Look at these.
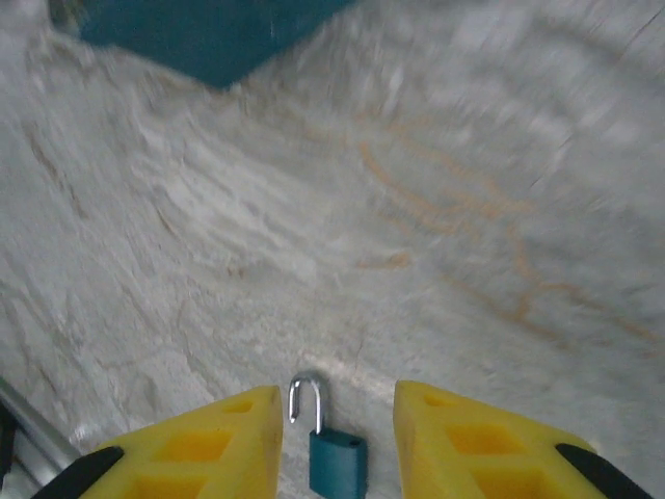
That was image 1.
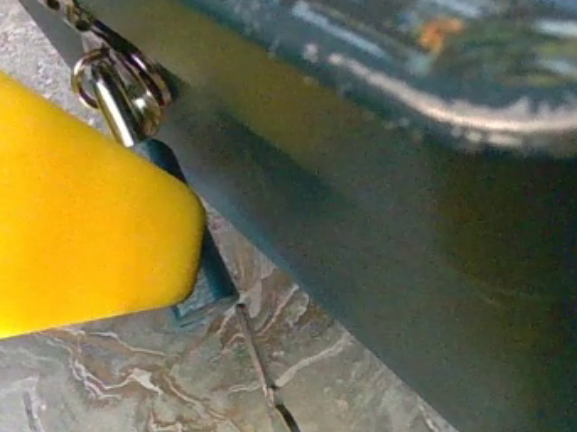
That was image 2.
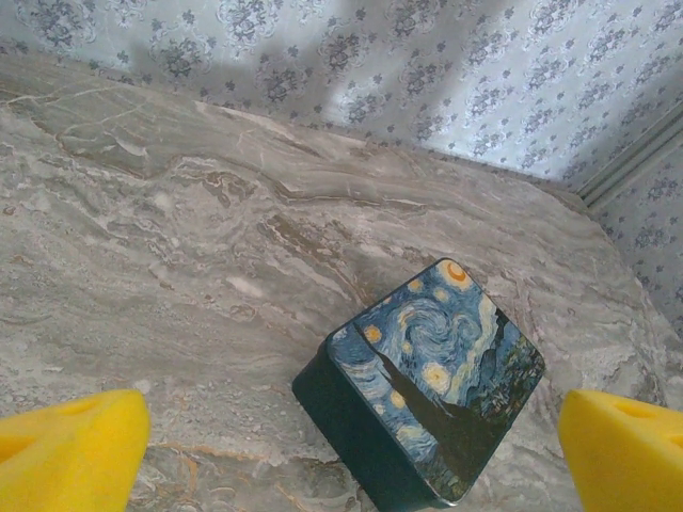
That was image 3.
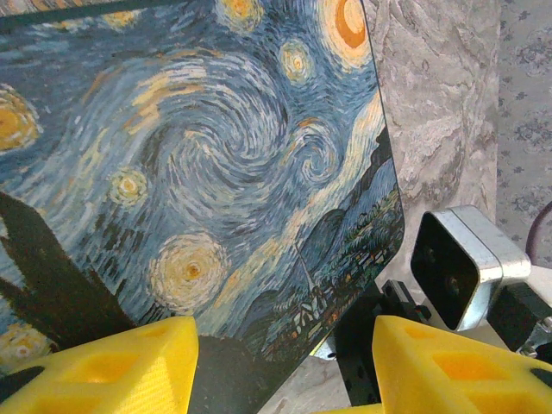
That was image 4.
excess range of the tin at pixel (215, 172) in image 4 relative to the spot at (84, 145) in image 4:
2 cm
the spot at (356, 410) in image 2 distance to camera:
13 cm
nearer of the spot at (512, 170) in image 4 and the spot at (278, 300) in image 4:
The spot at (278, 300) in image 4
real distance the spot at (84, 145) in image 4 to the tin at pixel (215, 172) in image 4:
3 cm
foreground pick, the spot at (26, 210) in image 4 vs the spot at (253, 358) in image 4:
The spot at (26, 210) in image 4
